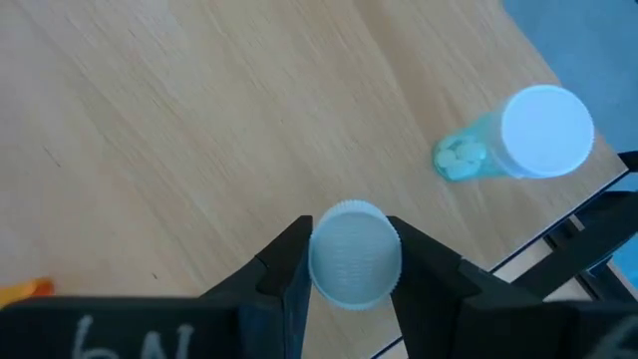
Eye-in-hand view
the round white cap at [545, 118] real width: 25 mm
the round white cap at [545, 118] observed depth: 88 mm
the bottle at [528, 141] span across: 24 mm
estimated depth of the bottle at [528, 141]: 88 mm
